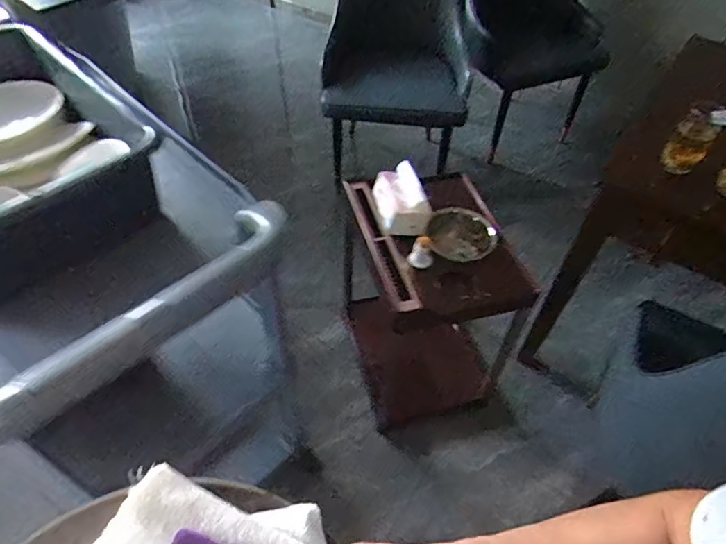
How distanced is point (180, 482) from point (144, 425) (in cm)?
76.2

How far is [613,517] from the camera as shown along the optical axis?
1.271ft

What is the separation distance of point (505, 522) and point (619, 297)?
0.722 metres

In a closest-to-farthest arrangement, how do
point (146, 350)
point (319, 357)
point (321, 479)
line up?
point (146, 350)
point (321, 479)
point (319, 357)

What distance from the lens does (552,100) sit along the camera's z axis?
7.208 feet

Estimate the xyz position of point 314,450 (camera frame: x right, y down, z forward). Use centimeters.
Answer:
(-13.9, 51.6, 144.3)

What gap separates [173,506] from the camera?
0.377 metres

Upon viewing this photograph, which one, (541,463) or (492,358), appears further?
(492,358)

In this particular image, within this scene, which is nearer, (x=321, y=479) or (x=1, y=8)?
(x=1, y=8)

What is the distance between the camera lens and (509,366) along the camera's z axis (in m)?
1.644

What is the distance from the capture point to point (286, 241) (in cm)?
175.7

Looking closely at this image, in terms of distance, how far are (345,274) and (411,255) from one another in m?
0.591

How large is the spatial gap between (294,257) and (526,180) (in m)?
1.211

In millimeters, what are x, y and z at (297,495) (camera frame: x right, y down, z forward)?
(-181, 615, 1379)

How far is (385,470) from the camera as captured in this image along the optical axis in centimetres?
149.8

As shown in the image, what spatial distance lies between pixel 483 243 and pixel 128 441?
94.6cm

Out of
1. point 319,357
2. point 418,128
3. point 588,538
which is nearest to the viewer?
point 588,538

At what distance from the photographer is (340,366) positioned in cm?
160.6

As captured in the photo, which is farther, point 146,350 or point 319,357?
point 319,357

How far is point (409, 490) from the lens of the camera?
4.813ft

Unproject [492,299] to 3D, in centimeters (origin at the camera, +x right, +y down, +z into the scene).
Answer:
(29.9, 6.3, 115.6)

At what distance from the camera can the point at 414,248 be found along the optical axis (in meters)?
1.148

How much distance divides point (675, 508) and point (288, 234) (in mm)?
1482
